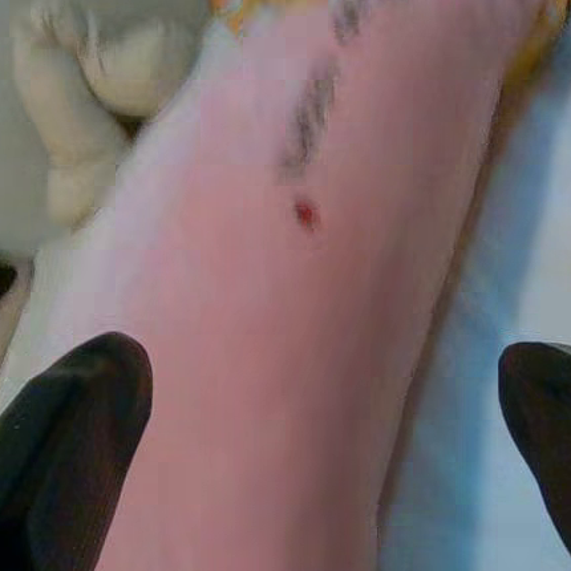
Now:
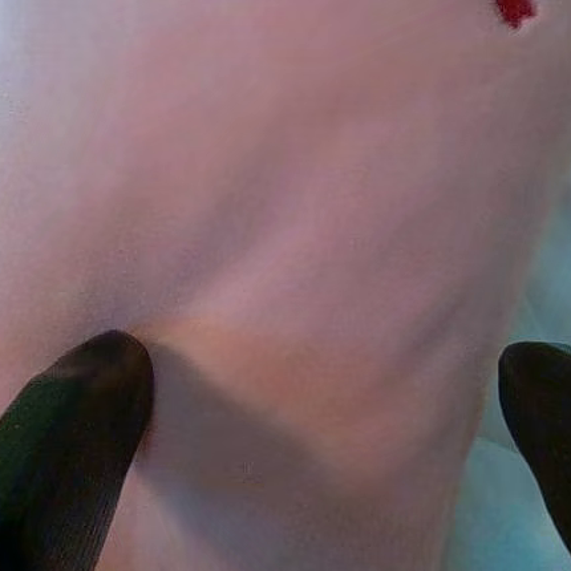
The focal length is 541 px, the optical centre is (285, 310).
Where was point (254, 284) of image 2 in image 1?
[263, 452]
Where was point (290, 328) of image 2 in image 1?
[287, 475]
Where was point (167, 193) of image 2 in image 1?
[210, 406]
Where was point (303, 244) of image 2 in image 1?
[287, 425]
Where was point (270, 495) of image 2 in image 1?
out of view
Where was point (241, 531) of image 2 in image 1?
out of view
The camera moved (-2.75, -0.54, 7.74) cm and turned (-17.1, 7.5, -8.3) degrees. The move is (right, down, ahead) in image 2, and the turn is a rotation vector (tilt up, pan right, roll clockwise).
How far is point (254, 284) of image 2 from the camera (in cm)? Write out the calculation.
Same point in image 1: (263, 452)
Lens distortion: small
Corrected for the turn = (263, 452) rotated by (17.1, -7.5, 8.3) degrees = (184, 279)
Shift in x = 184 - 254 = -70 px
Pixels from centre = 184 - 285 = -101 px
Depth = (focal length * move right - pixels from centre * move ahead) / shift = (541 * (-2.75) - (-101) * 7.74) / (-70) = (-1487.75 - (-781.74)) / (-70) = -706.01 / (-70) = 10.1 cm
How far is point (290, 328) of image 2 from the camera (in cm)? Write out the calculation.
Same point in image 1: (287, 475)
Lens distortion: small
Corrected for the turn = (287, 475) rotated by (17.1, -7.5, 8.3) degrees = (205, 303)
Shift in x = 205 - 290 = -85 px
Pixels from centre = 205 - 285 = -80 px
Depth = (focal length * move right - pixels from centre * move ahead) / shift = (541 * (-2.75) - (-80) * 7.74) / (-85) = (-1487.75 - (-619.2)) / (-85) = -868.55 / (-85) = 10.2 cm
